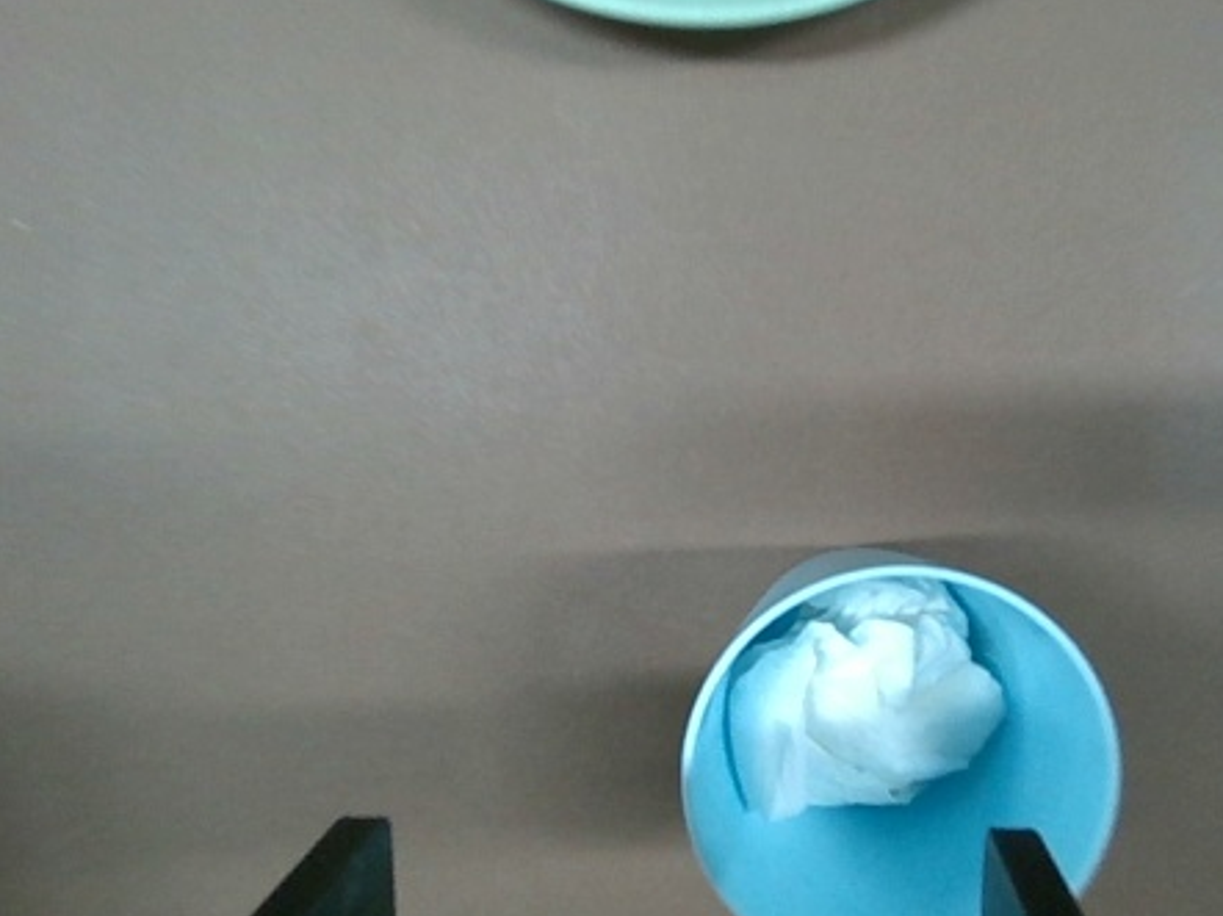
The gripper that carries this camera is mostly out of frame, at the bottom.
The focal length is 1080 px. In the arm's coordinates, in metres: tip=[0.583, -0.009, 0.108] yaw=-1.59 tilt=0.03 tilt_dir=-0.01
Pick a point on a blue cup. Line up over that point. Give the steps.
Blue cup: at (861, 889)
Spot straight below the gripper: (700, 812)
Gap right in the image: about 0.031 m
Gap up in the image: about -0.021 m
Image right, in the arm's axes = (cos(yaw), sin(yaw)) = (cos(-1.59), sin(-1.59)) = (-0.019, -1.000)
Image up, in the arm's axes = (-sin(yaw), cos(yaw)) = (1.000, -0.019)
Move = gap right * image right + gap up * image up = 0.031 * (-0.019, -1.000) + (-0.021) * (1.000, -0.019) = (-0.022, -0.031) m
Goal = tip + move = (0.583, -0.009) + (-0.022, -0.031) = (0.561, -0.040) m
Length of the move = sqrt((-0.022)^2 + (-0.031)^2) = 0.038 m
Lined up already (within 0.02 m)? 0.038 >= 0.02, so no
